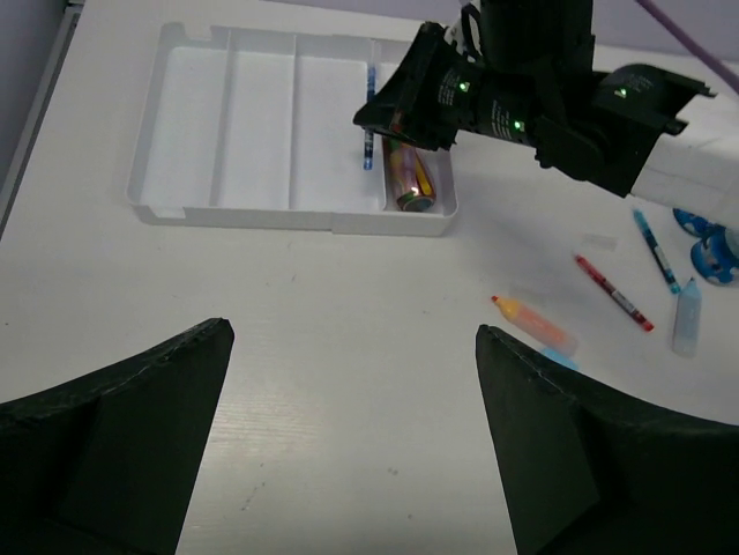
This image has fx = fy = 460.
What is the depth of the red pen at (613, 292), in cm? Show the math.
True size: about 11.8 cm
Endpoints: (575, 255), (652, 330)
Apparent size = sqrt((652 - 575)^2 + (330 - 255)^2) = 107 px
Distance from the camera = focal length * true size / apparent size = 460 * 11.8 / 107 = 50.7 cm
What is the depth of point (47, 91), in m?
0.53
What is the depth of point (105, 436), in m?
0.08
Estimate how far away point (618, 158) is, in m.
0.29
